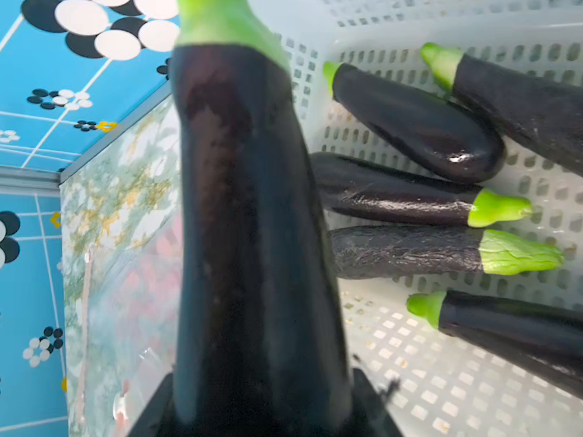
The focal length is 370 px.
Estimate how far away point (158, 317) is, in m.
0.472
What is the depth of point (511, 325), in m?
0.207
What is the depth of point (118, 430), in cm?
50.3
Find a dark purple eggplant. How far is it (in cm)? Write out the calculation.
Location: (452, 142)
Edge pixels: (327, 79), (500, 166)
Size in the image = √((500 - 327)² + (166 - 79)²) = 194 px
Real size ≈ 13.2 cm
Distance = focal length · real size / size in the image = 370 · 13.2 / 194 = 25.2 cm
